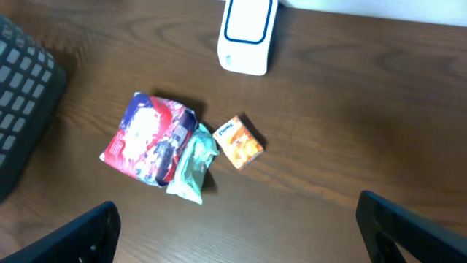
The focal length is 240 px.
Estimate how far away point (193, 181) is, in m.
0.363
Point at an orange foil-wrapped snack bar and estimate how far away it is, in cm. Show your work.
Pixel: (242, 148)
Endpoints: (223, 125), (251, 160)
Size in the image = √((251 − 223)² + (160 − 125)²) = 45 px
Actual size ≈ 7.5 cm
Distance = focal length × actual size / size in the image = 240 × 7.5 / 45 = 40.0 cm
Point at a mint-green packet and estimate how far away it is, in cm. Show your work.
Pixel: (200, 152)
Endpoints: (183, 197), (207, 129)
Size in the image = √((207 − 183)² + (197 − 129)²) = 72 px
Actual size ≈ 11.6 cm
Distance = focal length × actual size / size in the image = 240 × 11.6 / 72 = 38.7 cm
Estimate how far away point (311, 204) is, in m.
0.362
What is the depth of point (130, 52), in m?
0.512
